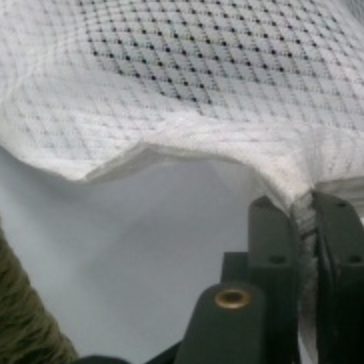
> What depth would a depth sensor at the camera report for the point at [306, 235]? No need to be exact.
10cm
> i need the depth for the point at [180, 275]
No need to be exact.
18cm
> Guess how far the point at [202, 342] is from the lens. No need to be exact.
6cm
